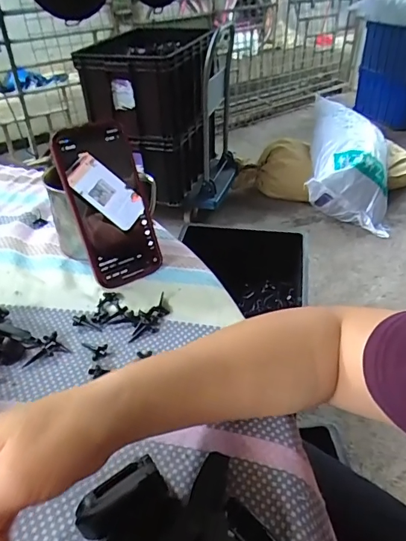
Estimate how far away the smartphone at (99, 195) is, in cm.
43.9
